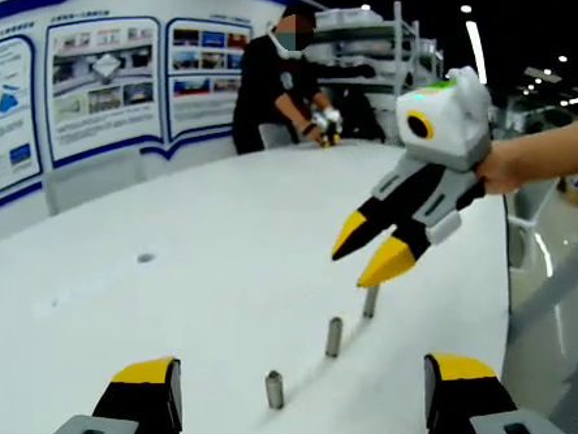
**Question:** depth from camera for the spot at [449, 270]
A rough figure will do.
**Answer:** 43 centimetres.

**Question:** What's the straight distance from the spot at [382, 121] over to the spot at [340, 322]? A rough figure will do.
**Answer:** 256 centimetres.

**Question:** How far back from the lens is the spot at [212, 26]? A rough figure will do.
**Answer:** 205 centimetres.

